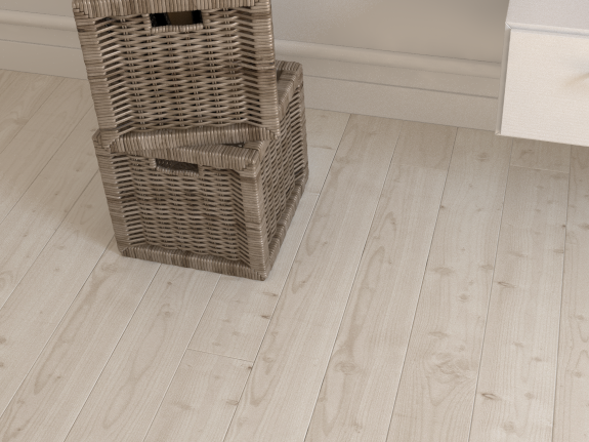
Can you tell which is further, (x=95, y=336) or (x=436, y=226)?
(x=436, y=226)

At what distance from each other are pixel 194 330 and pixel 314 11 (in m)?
0.68

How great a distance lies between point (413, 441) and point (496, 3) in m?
0.80

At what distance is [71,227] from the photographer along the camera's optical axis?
168cm

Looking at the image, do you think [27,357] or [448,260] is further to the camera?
[448,260]

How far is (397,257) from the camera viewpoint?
1.58 m

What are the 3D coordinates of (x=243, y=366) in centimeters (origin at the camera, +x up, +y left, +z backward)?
(-22, 8, -144)

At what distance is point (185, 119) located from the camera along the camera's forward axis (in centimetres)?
139

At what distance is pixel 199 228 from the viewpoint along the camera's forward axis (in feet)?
5.04

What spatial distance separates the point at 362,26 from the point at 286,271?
0.52m

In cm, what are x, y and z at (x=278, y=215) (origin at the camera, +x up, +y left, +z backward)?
(1, 3, -161)

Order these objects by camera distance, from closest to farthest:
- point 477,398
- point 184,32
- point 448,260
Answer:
point 184,32
point 477,398
point 448,260

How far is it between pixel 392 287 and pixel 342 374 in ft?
0.63

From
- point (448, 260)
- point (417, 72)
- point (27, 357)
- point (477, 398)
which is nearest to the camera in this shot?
point (477, 398)

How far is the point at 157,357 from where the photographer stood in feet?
4.78

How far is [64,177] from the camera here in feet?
5.87

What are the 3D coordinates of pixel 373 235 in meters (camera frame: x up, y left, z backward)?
(-0.02, -0.14, -1.63)

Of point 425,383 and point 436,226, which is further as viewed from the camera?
point 436,226

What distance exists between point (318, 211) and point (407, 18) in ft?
1.35

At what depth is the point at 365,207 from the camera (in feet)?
5.51

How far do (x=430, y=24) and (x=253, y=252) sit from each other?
0.57 metres

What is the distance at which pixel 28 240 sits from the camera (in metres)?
1.66

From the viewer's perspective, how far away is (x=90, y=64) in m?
1.29
